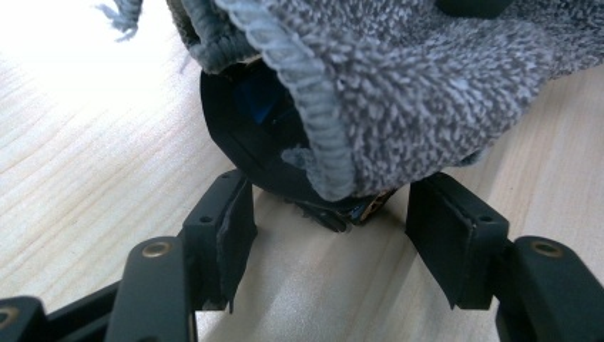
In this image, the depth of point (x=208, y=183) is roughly 12 centimetres.
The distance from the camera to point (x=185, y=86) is 14 centimetres.
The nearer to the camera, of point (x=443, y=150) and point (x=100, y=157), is point (x=443, y=150).
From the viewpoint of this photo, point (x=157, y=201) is 11 centimetres away.
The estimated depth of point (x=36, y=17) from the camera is 17 centimetres.
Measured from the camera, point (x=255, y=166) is 8 centimetres away.
